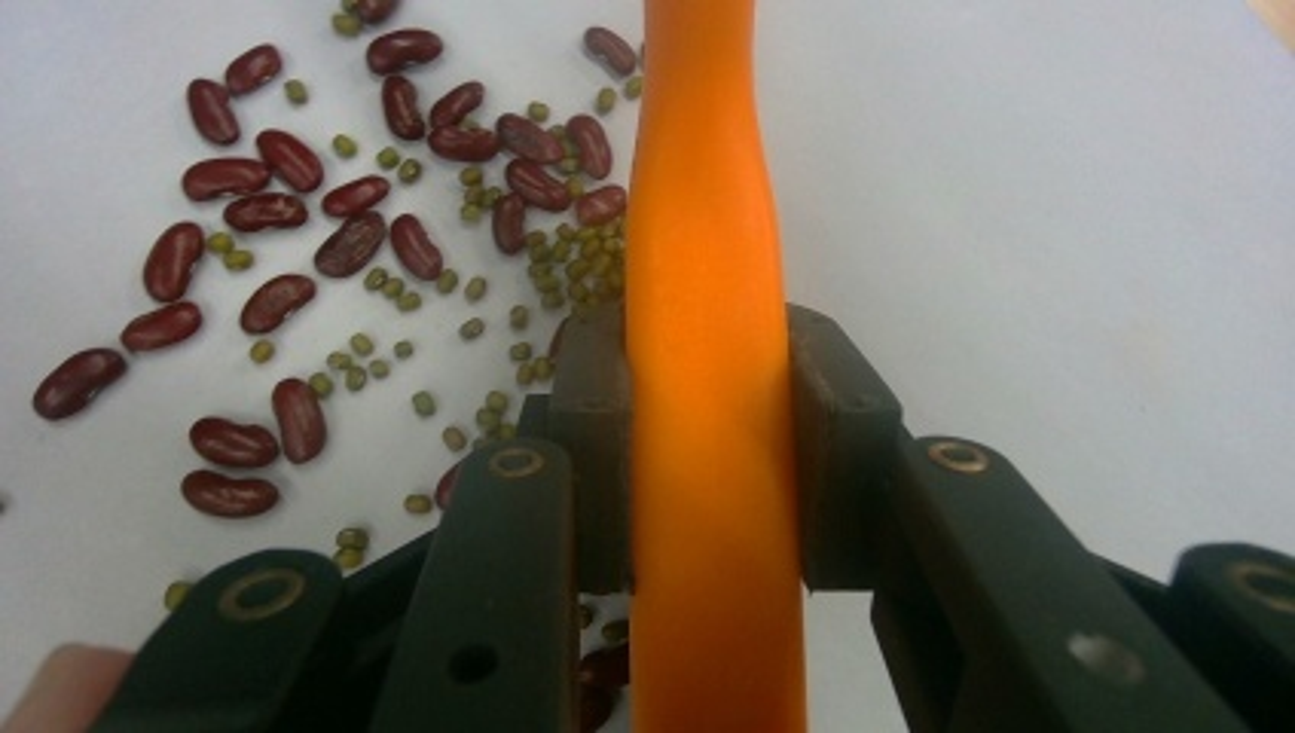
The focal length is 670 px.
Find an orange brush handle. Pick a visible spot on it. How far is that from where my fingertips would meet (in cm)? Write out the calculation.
Where the fingertips would meet: pixel (698, 404), depth ≈ 11.2 cm
Orange brush handle: pixel (716, 642), depth ≈ 7.3 cm
Ahead = object depth - fingertip depth = 7.3 - 11.2 = -3.9 cm
Right of the fingertips ≈ -0.1 cm
Down from the fingertips ≈ 2.4 cm
Straight-line distance = sqrt(ahead^2 + right^2 + down^2) = sqrt((-3.9)^2 + (-0.1)^2 + 2.4^2) = 4.6 cm
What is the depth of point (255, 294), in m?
0.136
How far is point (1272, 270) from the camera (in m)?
0.211
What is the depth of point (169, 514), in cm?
12.7
